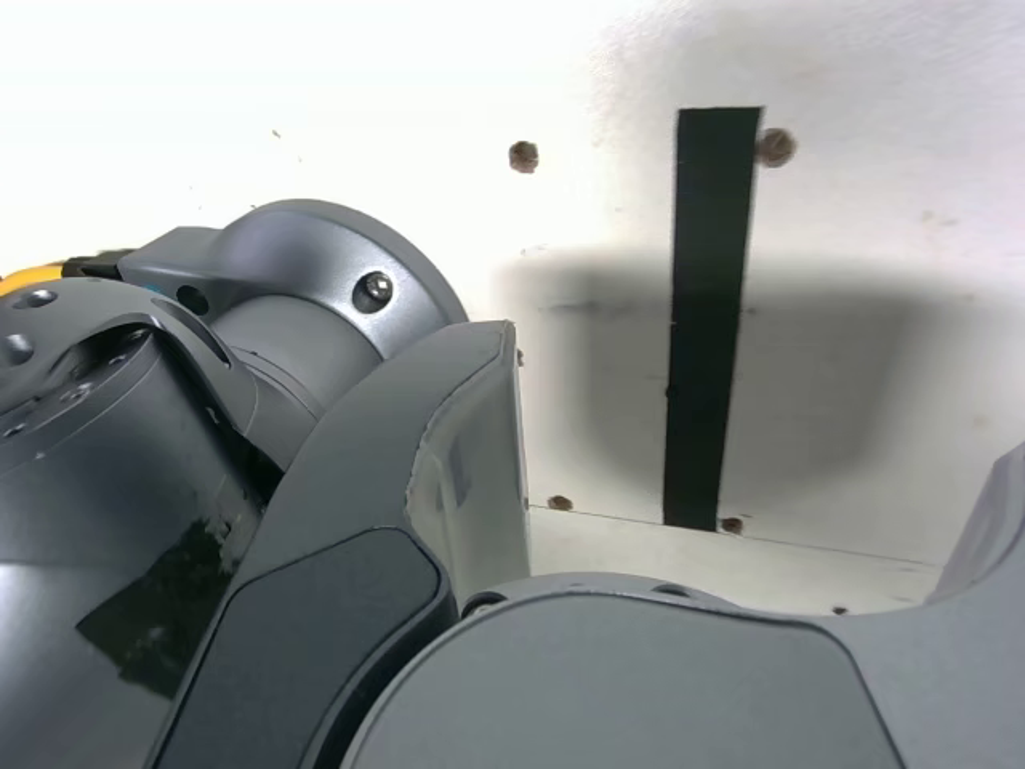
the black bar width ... 0.020 metres
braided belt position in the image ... Not in frame
